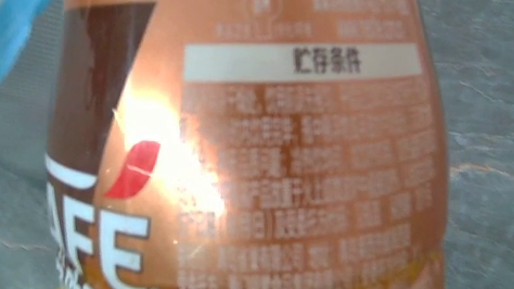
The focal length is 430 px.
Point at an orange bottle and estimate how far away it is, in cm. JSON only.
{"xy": [248, 164], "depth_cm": 5.1}
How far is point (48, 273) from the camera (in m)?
0.340
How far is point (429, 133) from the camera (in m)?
0.063
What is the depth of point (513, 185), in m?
0.287
